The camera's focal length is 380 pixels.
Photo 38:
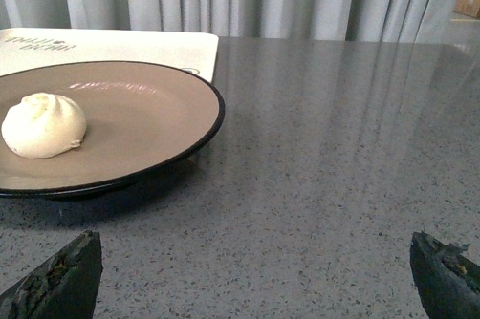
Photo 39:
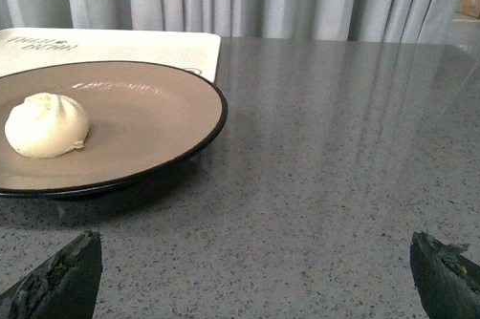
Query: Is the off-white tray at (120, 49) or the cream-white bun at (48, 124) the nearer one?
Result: the cream-white bun
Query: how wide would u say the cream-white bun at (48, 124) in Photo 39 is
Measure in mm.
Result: 58 mm
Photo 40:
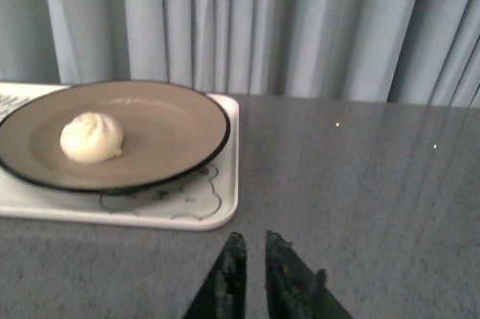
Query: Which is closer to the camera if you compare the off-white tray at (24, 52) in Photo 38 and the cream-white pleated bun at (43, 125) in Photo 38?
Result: the cream-white pleated bun
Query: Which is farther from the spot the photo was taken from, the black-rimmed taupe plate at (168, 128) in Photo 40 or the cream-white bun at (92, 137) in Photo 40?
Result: the black-rimmed taupe plate
